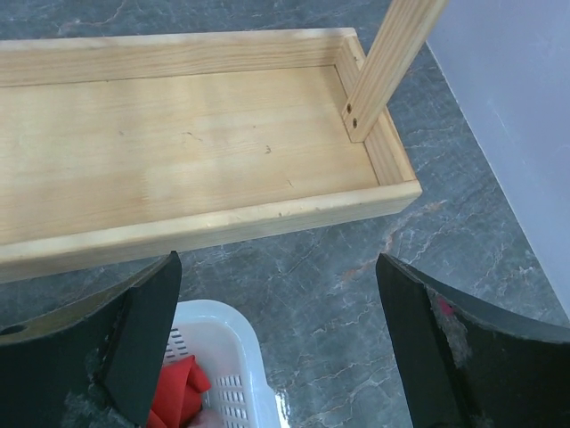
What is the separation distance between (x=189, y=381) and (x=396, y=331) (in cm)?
21.0

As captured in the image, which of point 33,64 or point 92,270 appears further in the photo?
point 33,64

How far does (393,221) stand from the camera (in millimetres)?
396

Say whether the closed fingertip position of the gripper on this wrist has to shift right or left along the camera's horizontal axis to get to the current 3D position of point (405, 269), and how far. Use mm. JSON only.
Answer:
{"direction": "right", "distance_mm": 44}

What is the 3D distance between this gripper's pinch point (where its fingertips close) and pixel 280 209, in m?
0.174

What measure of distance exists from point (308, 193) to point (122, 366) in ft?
1.010

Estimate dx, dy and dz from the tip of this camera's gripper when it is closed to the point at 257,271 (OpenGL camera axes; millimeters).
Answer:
(-24, -36, -199)

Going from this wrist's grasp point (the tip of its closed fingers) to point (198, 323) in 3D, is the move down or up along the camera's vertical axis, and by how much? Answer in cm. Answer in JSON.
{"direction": "down", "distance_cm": 5.1}

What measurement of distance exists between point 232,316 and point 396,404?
198 millimetres

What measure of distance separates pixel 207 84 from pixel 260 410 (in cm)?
36.0

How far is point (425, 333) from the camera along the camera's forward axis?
3.97 inches

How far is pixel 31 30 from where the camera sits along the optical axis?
422 mm

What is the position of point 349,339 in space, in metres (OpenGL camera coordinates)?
(0.064, -0.121, -0.336)

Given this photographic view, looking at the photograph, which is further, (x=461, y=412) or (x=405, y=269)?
(x=405, y=269)

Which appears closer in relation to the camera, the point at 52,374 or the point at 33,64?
the point at 52,374

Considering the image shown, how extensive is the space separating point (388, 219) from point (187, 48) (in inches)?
11.85

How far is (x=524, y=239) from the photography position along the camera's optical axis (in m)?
0.415

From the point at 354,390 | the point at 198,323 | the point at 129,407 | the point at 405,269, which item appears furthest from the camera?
the point at 354,390

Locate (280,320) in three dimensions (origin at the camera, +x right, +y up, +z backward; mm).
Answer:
(-3, -101, -333)

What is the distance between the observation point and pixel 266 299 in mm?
339

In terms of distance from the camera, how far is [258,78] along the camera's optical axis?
17.37 inches

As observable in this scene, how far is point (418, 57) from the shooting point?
0.513m

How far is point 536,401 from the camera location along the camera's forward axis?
0.060 metres

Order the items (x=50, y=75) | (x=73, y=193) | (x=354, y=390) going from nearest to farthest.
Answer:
(x=354, y=390), (x=73, y=193), (x=50, y=75)

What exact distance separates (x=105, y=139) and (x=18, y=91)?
0.376ft

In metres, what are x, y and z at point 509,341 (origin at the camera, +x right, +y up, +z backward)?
(0.042, -0.024, -0.064)

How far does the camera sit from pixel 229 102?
1.374 feet
